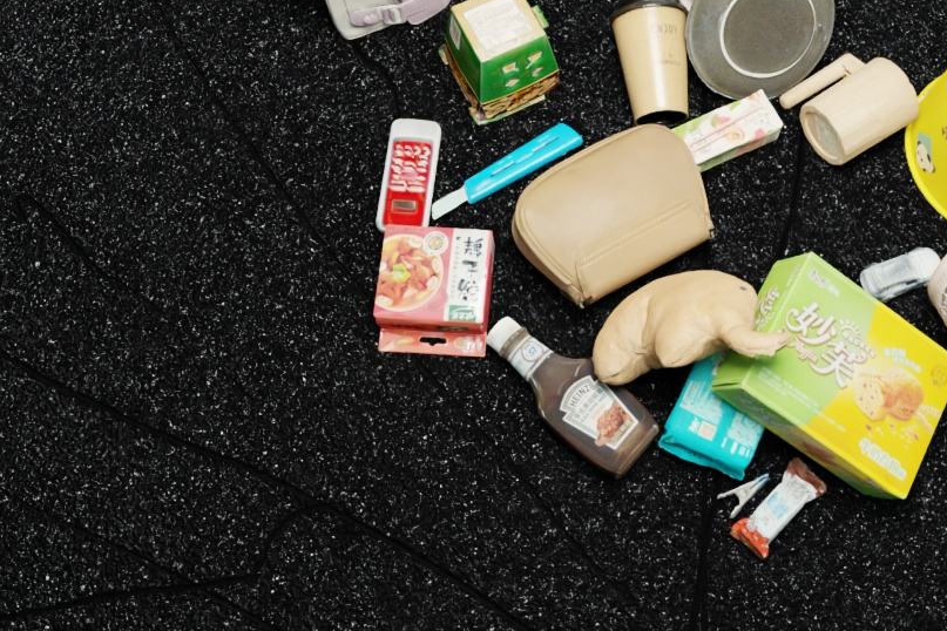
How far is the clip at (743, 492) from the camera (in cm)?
106.8
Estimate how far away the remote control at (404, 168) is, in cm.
118.1
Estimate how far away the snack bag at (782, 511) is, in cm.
106.2
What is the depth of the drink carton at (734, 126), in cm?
120.4
